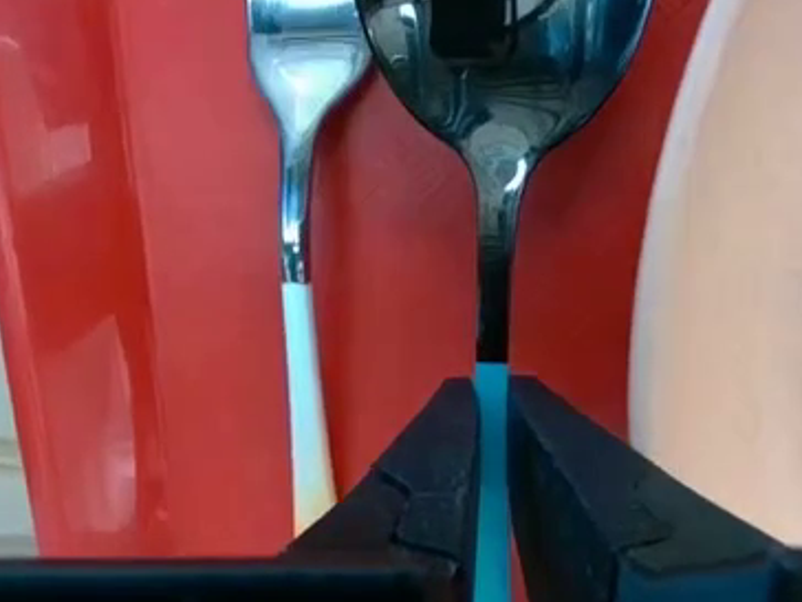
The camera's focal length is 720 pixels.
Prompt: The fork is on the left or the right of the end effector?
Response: left

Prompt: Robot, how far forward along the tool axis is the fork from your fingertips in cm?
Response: roughly 3.4 cm

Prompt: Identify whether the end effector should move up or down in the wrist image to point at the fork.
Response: up

